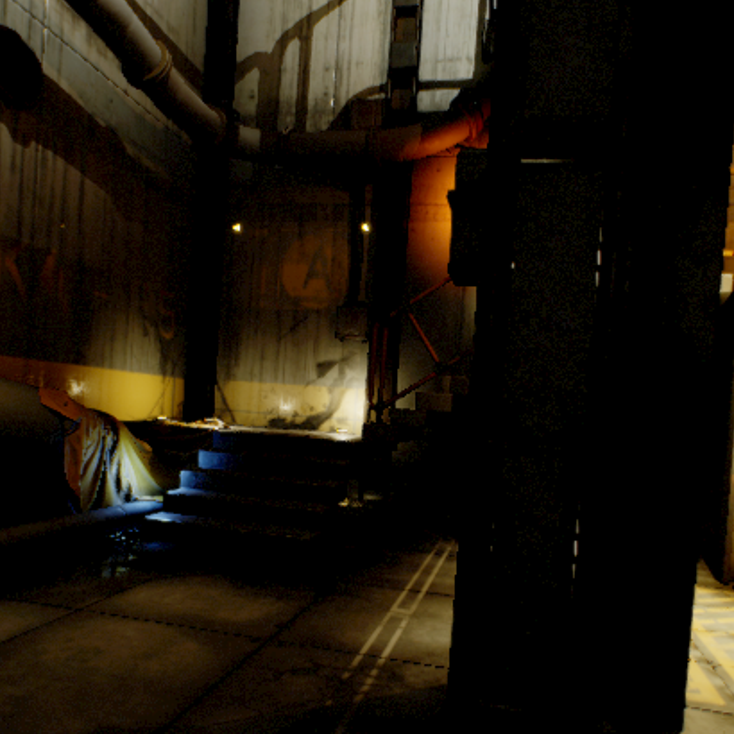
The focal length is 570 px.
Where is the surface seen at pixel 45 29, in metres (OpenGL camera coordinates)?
(-3.89, 4.05, -7.82)

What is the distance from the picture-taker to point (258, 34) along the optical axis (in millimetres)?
11197

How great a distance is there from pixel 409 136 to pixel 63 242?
17.2 feet

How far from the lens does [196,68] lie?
1093 centimetres

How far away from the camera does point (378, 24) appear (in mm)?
10589

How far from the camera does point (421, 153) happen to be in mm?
9567

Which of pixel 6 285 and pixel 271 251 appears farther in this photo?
pixel 271 251

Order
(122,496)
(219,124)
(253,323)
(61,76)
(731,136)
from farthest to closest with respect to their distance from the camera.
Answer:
(253,323) > (219,124) > (61,76) > (122,496) > (731,136)

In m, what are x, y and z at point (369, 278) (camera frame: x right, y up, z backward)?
(0.07, 1.48, -10.18)

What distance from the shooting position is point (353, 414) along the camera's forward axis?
10021 millimetres

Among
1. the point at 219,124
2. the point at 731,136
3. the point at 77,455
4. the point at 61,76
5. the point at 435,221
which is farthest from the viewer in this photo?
the point at 435,221

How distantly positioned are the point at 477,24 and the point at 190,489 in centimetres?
875

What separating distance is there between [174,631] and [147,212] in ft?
24.6

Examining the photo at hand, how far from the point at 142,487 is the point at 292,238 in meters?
5.22

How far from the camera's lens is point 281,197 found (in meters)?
10.8

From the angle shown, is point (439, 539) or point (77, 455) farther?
point (439, 539)

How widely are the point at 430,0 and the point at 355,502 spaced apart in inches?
337

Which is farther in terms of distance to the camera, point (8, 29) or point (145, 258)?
point (145, 258)

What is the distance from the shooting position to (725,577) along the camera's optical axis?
227 inches

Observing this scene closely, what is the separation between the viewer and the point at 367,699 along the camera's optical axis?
3022 millimetres

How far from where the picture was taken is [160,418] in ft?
32.1

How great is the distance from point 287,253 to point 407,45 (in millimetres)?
3940

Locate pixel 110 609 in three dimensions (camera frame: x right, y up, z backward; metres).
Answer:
(-1.90, -1.82, -4.23)
